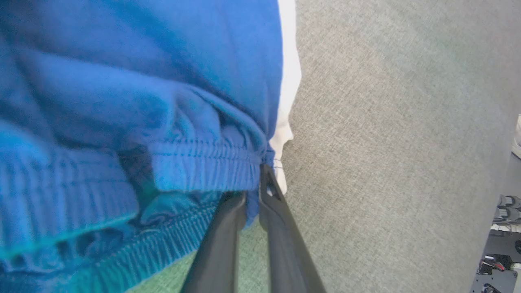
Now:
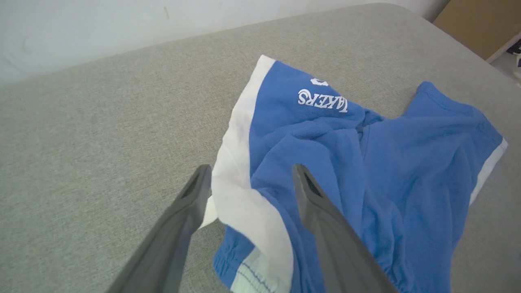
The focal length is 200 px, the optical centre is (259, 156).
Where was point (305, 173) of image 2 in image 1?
moved
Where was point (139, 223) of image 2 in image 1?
out of view
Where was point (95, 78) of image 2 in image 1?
out of view
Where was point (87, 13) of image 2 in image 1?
out of view
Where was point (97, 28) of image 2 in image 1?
out of view
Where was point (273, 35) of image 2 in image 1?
out of view
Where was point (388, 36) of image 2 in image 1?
out of view
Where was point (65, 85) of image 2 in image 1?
out of view
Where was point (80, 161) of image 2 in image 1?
out of view
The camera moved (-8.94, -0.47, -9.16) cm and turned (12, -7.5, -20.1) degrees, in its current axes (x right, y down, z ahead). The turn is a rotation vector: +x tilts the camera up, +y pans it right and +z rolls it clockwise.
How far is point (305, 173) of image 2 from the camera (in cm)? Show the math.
Same point in image 1: it moved, so can't triangulate
Depth by eye ≈ 9.8 cm
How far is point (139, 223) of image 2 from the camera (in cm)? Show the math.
Same point in image 1: out of view, so can't triangulate
Depth by eye ≈ 16.2 cm
